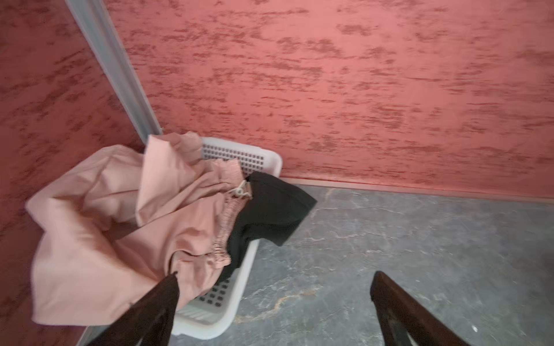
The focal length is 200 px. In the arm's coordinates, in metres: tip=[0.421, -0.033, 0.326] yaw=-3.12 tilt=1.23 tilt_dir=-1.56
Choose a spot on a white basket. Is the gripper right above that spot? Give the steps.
White basket: pixel (239, 153)
Where the gripper would land: below the image
Offset right in the image ≈ -0.076 m
Offset up in the image ≈ 0.348 m
Image right, in the arm's axes = (cos(yaw), sin(yaw)) = (cos(-3.12), sin(-3.12)) = (-1.000, -0.022)
Image up, in the arm's axes = (-sin(yaw), cos(yaw)) = (0.022, -1.000)
Move = offset right · image right + offset up · image up = -0.076 · (-1.000, -0.022) + 0.348 · (0.022, -1.000) = (0.084, -0.346) m
Goal = tip + move = (0.421, -0.033) + (0.084, -0.346) = (0.505, -0.379) m
Distance to move = √(0.084² + (-0.346)²) = 0.356 m
Lined up (within 0.02 m)? 0.356 ≥ 0.02, so no
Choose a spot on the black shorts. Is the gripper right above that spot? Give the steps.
Black shorts: pixel (270, 210)
Where the gripper would land: below the image
Offset right in the image ≈ 0.001 m
Offset up in the image ≈ 0.160 m
Image right, in the arm's axes = (cos(yaw), sin(yaw)) = (cos(-3.12), sin(-3.12)) = (-1.000, -0.022)
Image up, in the arm's axes = (-sin(yaw), cos(yaw)) = (0.022, -1.000)
Move = offset right · image right + offset up · image up = 0.001 · (-1.000, -0.022) + 0.160 · (0.022, -1.000) = (0.003, -0.160) m
Goal = tip + move = (0.421, -0.033) + (0.003, -0.160) = (0.424, -0.193) m
Distance to move = √(0.003² + (-0.160)²) = 0.160 m
Lined up (within 0.02 m)? 0.160 ≥ 0.02, so no
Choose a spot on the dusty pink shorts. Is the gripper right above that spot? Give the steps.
Dusty pink shorts: pixel (104, 224)
Where the gripper would land: below the image
Offset right in the image ≈ -0.240 m
Offset up in the image ≈ 0.119 m
Image right, in the arm's axes = (cos(yaw), sin(yaw)) = (cos(-3.12), sin(-3.12)) = (-1.000, -0.022)
Image up, in the arm's axes = (-sin(yaw), cos(yaw)) = (0.022, -1.000)
Move = offset right · image right + offset up · image up = -0.240 · (-1.000, -0.022) + 0.119 · (0.022, -1.000) = (0.243, -0.114) m
Goal = tip + move = (0.421, -0.033) + (0.243, -0.114) = (0.664, -0.147) m
Distance to move = √(0.243² + (-0.114)²) = 0.268 m
Lined up (within 0.02 m)? 0.268 ≥ 0.02, so no
